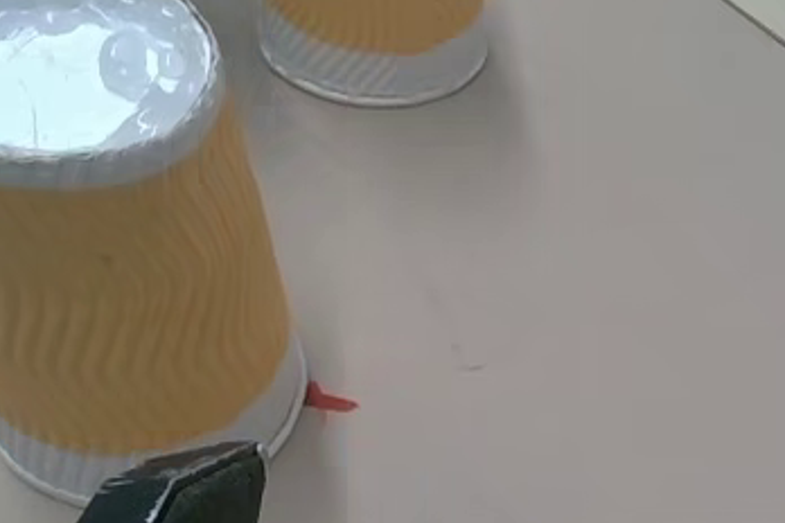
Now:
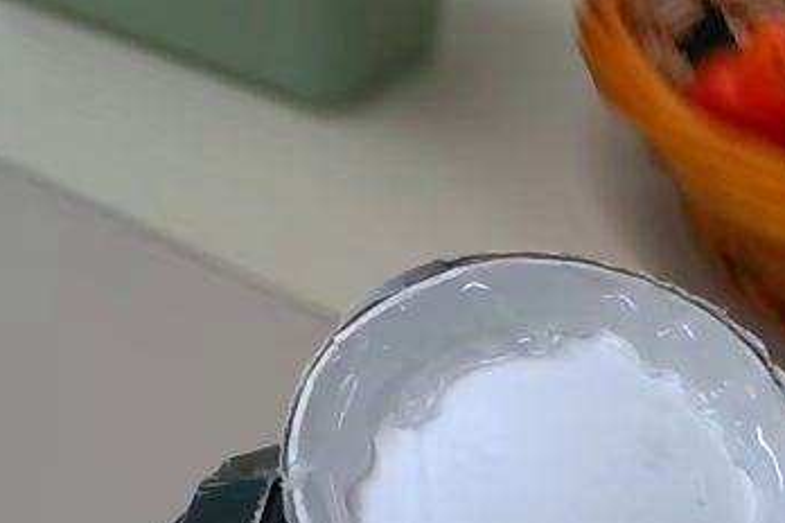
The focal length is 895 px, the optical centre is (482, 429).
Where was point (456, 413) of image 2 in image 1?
out of view
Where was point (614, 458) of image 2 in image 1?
out of view
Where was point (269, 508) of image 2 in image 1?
on the gripper
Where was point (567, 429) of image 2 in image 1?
out of view
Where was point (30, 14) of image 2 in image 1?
out of view
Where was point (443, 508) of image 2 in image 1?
out of view
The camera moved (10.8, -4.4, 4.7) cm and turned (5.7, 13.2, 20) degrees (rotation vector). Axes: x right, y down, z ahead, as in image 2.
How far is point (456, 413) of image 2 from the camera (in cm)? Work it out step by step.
Match in image 1: out of view, so can't triangulate
Depth: about 8.2 cm
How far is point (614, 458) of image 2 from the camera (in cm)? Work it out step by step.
Match in image 1: out of view, so can't triangulate
Depth: about 7.9 cm
